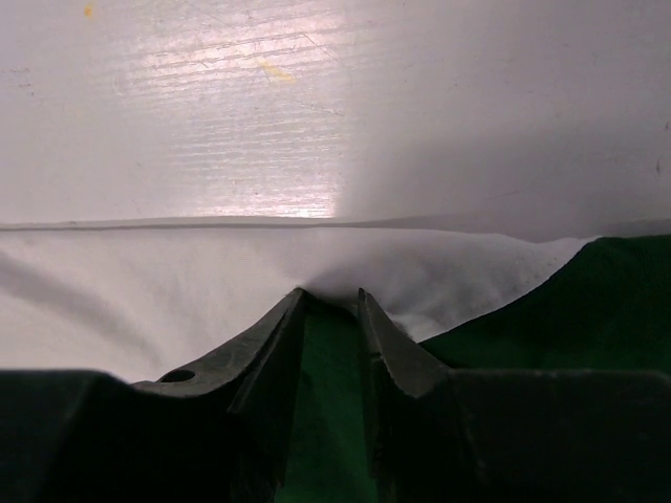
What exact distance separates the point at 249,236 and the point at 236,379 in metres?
0.10

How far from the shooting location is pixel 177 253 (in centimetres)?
17.9

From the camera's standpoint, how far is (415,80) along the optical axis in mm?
135

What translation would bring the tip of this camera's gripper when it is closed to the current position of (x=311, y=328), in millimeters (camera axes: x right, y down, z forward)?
(-8, 13, 17)

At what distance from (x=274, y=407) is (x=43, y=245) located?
16.2 centimetres

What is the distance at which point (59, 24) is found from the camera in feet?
0.48

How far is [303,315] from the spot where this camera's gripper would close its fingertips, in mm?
13

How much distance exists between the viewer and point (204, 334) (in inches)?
7.70

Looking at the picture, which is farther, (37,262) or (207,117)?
(37,262)

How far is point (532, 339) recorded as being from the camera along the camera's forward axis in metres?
0.15

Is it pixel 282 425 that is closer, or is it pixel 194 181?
pixel 282 425

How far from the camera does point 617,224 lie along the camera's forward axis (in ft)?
0.47

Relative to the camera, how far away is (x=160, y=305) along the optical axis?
19.3 centimetres

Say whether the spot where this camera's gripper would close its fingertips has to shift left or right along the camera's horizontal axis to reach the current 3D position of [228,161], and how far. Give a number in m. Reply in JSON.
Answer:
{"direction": "left", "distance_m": 0.040}

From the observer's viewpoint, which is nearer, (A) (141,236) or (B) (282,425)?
(B) (282,425)

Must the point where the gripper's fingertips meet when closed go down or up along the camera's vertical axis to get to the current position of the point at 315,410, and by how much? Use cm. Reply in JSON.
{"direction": "down", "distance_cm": 5.3}

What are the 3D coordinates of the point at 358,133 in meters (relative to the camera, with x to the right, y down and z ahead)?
(0.005, -0.041, 0.146)

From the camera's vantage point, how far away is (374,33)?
0.13 meters

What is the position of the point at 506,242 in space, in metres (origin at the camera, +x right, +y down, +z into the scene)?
(0.056, -0.002, 0.140)

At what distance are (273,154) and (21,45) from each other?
0.10m

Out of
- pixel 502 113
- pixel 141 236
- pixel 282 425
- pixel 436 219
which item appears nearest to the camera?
pixel 282 425

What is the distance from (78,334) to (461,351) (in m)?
0.19

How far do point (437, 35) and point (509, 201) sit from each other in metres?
0.06

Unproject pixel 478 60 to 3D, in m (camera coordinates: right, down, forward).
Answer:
(0.042, -0.060, 0.129)

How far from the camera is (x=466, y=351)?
153mm

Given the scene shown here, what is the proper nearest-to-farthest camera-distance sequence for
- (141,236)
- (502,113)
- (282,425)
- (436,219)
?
(282,425)
(502,113)
(436,219)
(141,236)

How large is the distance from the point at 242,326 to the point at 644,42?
0.587 ft
